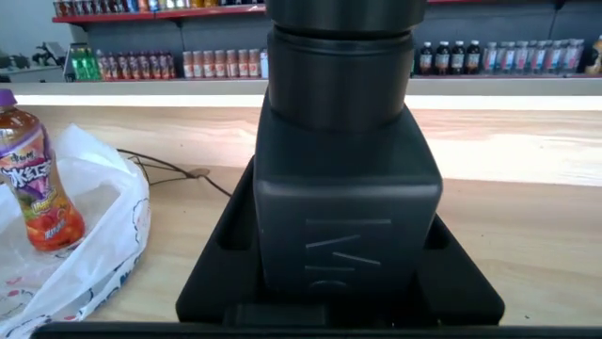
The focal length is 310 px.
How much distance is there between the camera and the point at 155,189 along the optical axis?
547 mm

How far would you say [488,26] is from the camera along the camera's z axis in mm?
1655

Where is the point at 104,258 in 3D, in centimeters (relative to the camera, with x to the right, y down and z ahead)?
(-22.7, 10.2, 35.4)

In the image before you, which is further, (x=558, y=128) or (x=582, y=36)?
(x=582, y=36)

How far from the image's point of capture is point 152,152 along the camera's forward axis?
24.67 inches

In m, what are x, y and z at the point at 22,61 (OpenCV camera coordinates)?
(-2.444, -0.960, 2.670)

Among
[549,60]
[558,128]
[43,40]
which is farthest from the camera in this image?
[43,40]

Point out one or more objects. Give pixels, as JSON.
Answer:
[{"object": "bag", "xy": [85, 264]}]

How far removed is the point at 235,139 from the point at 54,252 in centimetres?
31.5

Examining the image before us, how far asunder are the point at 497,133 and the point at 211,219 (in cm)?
45.1

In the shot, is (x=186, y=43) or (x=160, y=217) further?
(x=186, y=43)

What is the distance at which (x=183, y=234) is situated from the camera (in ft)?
1.458

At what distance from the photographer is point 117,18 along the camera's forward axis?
165.9 centimetres

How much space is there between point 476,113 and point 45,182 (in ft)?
1.985

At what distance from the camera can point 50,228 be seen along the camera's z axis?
1.377 ft

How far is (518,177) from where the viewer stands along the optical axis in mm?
480

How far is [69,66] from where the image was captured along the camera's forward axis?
5.721 ft

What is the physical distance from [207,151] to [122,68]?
161.6cm
